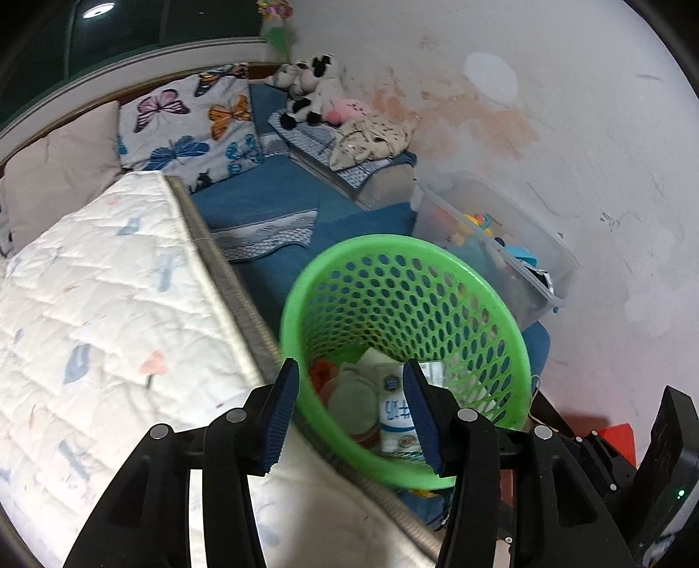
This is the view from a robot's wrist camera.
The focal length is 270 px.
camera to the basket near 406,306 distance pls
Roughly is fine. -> About 0.39 metres from the camera.
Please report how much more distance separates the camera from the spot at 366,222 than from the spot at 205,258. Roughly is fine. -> 0.58 metres more distance.
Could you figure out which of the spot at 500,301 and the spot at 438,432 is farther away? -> The spot at 500,301, I'd say.
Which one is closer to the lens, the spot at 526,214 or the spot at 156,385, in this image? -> The spot at 156,385 is nearer the lens.
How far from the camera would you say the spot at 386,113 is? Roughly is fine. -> Maybe 0.86 metres.
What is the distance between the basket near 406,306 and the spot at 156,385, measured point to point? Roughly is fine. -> I'd say 0.33 metres.
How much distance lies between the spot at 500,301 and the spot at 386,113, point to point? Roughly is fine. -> Estimated: 0.92 metres.
